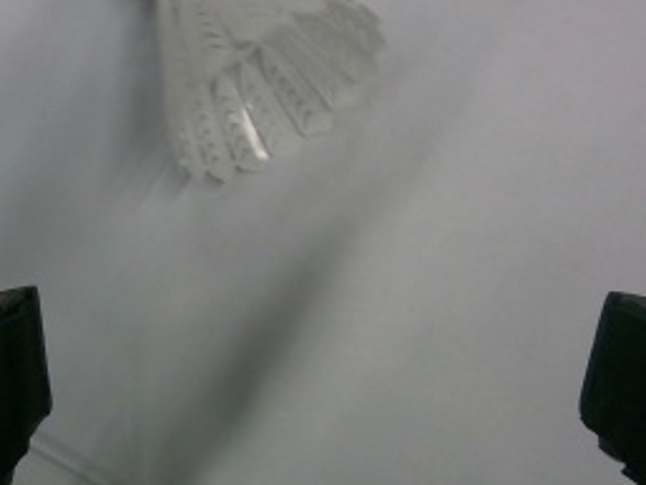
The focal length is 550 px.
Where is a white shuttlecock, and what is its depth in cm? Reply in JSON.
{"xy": [270, 49], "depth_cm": 17.0}
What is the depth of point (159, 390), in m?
0.182
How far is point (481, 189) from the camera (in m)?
0.177
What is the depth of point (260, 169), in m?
0.174
